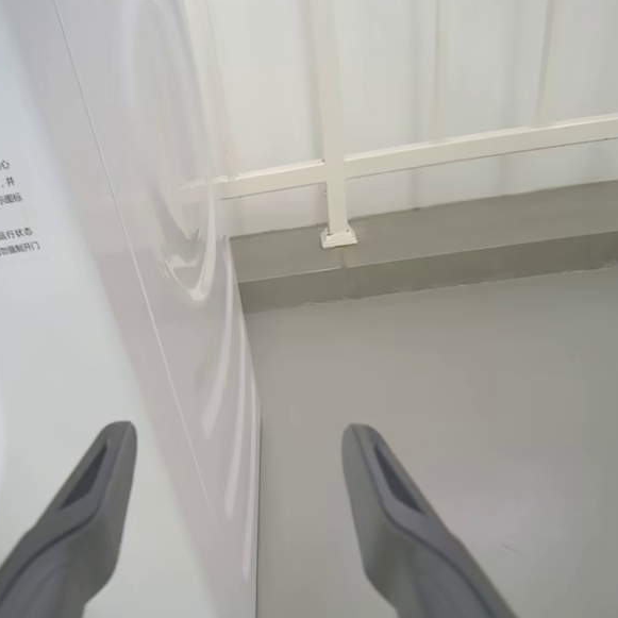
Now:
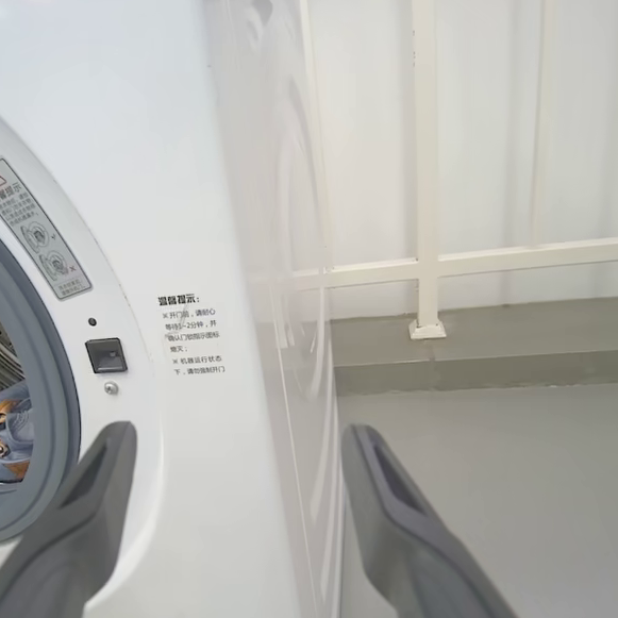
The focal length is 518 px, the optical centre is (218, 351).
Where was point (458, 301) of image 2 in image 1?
[369, 207]
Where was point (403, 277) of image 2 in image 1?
[310, 181]
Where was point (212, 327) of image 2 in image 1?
[9, 187]
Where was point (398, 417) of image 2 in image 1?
[313, 331]
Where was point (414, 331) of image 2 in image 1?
[325, 239]
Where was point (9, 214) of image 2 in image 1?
out of view
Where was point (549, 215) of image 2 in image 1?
[454, 107]
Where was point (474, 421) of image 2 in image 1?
[388, 326]
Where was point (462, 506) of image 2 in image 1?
[377, 409]
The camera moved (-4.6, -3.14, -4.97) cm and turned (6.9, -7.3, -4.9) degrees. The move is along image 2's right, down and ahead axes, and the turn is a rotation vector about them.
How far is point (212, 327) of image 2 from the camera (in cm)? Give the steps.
Same point in image 1: (9, 187)
Lens distortion: small
Without the rotation = (9, 187) rotated by (-6.9, 7.3, 4.9) degrees = (98, 245)
Parallax in x = 98 − 212 = -114 px
Pixels from centre = 98 − 218 = -120 px
Depth = (focal length × move right − pixels from centre × move ahead) / parallax = (518 × (-4.6) − (-120) × (-4.97)) / (-114) = (-2382.8 − 596.4) / (-114) = -2979.2 / (-114) = 26.1 cm
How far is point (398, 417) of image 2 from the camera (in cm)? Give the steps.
Same point in image 1: (313, 331)
Lens distortion: small
Without the rotation = (313, 331) rotated by (-6.9, 7.3, 4.9) degrees = (382, 405)
Parallax in x = 382 − 398 = -16 px
Pixels from centre = 382 − 218 = 164 px
Depth = (focal length × move right − pixels from centre × move ahead) / parallax = (518 × (-4.6) − 164 × (-4.97)) / (-16) = (-2382.8 − (-815.08)) / (-16) = -1567.72 / (-16) = 98.0 cm
